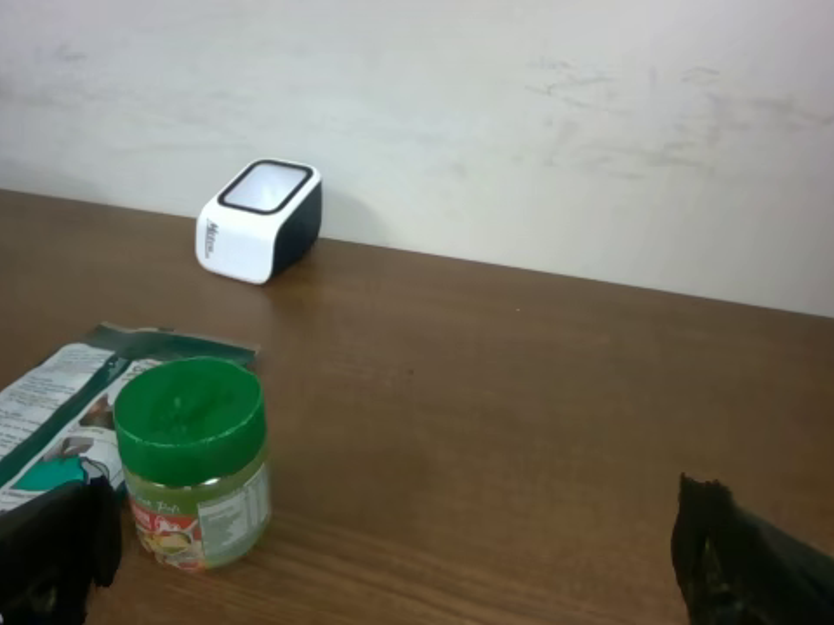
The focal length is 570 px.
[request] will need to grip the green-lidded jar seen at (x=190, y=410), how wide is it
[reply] 0.061 meters
